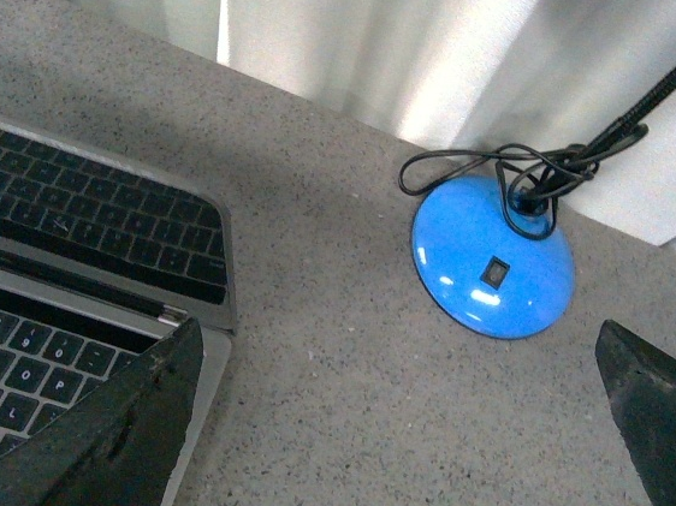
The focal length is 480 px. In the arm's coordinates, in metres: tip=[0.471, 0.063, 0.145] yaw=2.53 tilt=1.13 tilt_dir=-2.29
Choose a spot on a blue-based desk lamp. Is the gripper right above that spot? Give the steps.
Blue-based desk lamp: at (491, 251)
Going straight down, the gripper lands at: (280, 466)
Error right in the picture ≈ 0.139 m
Error up in the picture ≈ 0.144 m
Picture right, in the arm's axes = (cos(yaw), sin(yaw)) = (cos(2.53), sin(2.53)) = (-0.819, 0.574)
Picture up, in the arm's axes = (-sin(yaw), cos(yaw)) = (-0.574, -0.819)
Move = error right × picture right + error up × picture up = 0.139 × (-0.819, 0.574) + 0.144 × (-0.574, -0.819) = (-0.196, -0.038) m
Target = tip + move = (0.471, 0.063) + (-0.196, -0.038) = (0.275, 0.025) m
Length of the move = √((-0.196)² + (-0.038)²) = 0.200 m
Lined up (within 0.02 m)? 0.200 ≥ 0.02, so no
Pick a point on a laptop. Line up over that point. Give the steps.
Laptop: at (79, 296)
Going straight down, the gripper lands at: (280, 466)
Error right in the picture ≈ -0.131 m
Error up in the picture ≈ 0.085 m
Picture right, in the arm's axes = (cos(yaw), sin(yaw)) = (cos(2.53), sin(2.53)) = (-0.819, 0.574)
Picture up, in the arm's axes = (-sin(yaw), cos(yaw)) = (-0.574, -0.819)
Move = error right × picture right + error up × picture up = -0.131 × (-0.819, 0.574) + 0.085 × (-0.574, -0.819) = (0.058, -0.145) m
Target = tip + move = (0.471, 0.063) + (0.058, -0.145) = (0.529, -0.082) m
Length of the move = √(0.058² + (-0.145)²) = 0.156 m
Lined up to begin with (within 0.02 m)? 0.156 ≥ 0.02, so no
